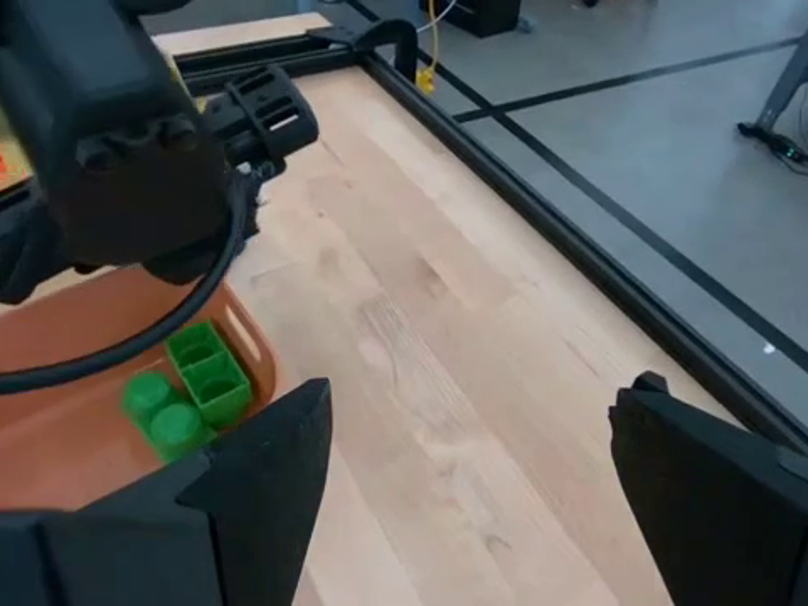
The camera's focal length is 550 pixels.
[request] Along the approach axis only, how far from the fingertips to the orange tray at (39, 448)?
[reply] 17.9 centimeters.
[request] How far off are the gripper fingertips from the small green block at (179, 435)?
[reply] 23.9 centimeters.
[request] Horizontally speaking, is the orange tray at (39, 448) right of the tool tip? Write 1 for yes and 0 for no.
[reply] 0
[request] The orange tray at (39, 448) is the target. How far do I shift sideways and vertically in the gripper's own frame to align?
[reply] Left by 23.7 centimeters / down by 14.0 centimeters.
